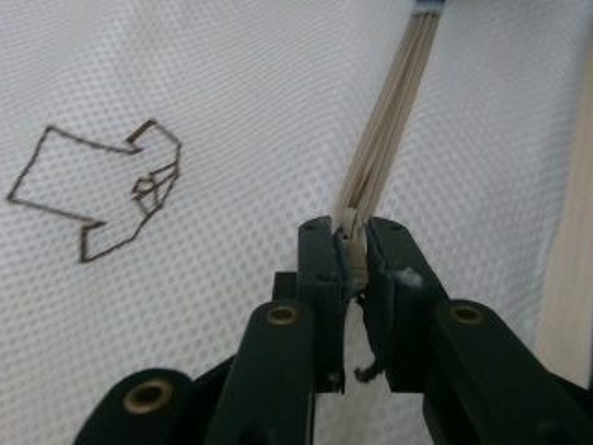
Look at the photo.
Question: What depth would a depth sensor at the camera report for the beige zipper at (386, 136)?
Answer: Approximately 16 cm

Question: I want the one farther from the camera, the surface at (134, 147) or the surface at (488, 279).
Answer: The surface at (134, 147)

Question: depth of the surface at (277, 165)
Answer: Approximately 16 cm

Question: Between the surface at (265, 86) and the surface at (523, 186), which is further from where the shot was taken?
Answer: The surface at (265, 86)

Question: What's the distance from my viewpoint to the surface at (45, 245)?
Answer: Approximately 15 cm

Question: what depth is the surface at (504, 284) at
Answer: Approximately 14 cm

